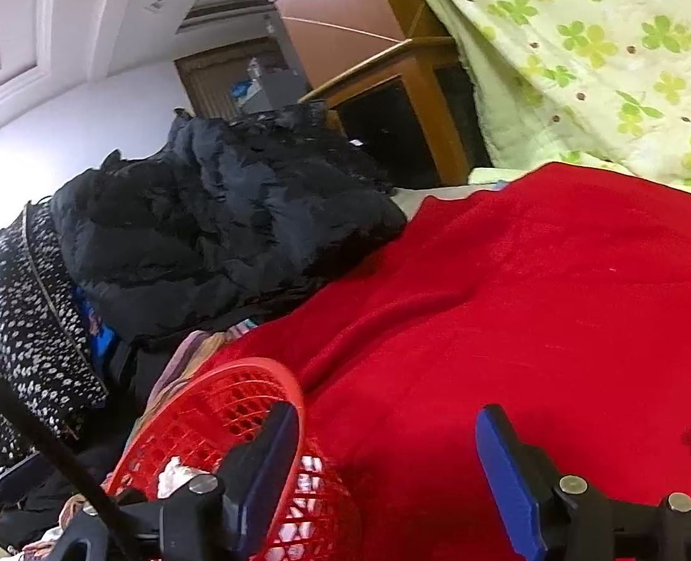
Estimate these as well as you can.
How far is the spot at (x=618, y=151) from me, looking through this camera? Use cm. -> 59.8 centimeters.
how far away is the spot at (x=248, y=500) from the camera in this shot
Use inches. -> The depth is 2.9 inches.
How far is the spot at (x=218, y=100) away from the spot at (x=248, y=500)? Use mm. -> I'd say 5260 millimeters.
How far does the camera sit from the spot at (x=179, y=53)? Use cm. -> Maybe 405.3 centimeters.
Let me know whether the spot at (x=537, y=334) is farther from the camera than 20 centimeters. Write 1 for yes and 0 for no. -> 1
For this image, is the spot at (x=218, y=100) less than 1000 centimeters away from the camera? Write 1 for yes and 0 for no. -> 1
